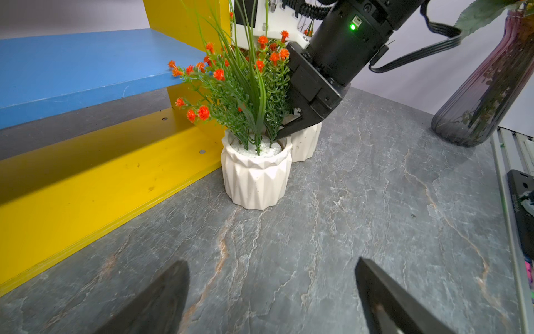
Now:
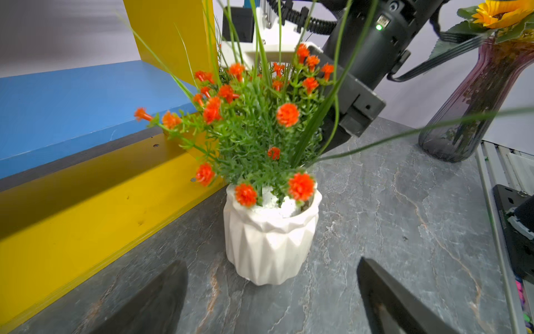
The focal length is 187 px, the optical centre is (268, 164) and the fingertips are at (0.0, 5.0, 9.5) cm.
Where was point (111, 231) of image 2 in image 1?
[123, 194]
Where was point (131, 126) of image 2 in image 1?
[143, 84]
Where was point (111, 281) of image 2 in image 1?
[124, 240]
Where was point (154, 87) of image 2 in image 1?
[164, 52]
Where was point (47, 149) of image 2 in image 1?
[62, 99]
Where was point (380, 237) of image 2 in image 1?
[388, 213]
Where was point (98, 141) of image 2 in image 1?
[110, 96]
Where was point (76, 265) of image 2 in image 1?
[90, 223]
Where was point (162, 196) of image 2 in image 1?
[171, 166]
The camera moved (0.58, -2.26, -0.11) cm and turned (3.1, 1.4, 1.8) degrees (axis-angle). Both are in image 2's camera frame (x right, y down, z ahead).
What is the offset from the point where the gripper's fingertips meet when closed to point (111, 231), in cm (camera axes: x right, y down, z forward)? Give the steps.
In image 1: (123, 194)
Lens distortion: small, but non-square pixels can throw off triangulation
Depth ≈ 23.3 cm
Right of the camera ≈ -19.6 cm
Down from the camera ≈ 7.8 cm
Offset = (right, down, depth) − fingertips = (-19.6, 7.8, 23.3) − (0.0, 5.0, 9.5) = (-19.6, 2.8, 13.8) cm
Would the fingertips close on that exact spot? no
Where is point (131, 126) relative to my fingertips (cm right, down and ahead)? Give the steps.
In image 1: (143, 84)
Lens distortion: small, but non-square pixels can throw off triangulation
Depth ≈ 17.2 cm
Right of the camera ≈ -12.6 cm
Down from the camera ≈ -3.3 cm
Offset = (right, down, depth) − fingertips = (-12.6, -3.3, 17.2) − (0.0, 5.0, 9.5) = (-12.6, -8.3, 7.7) cm
Would the fingertips close on that exact spot? no
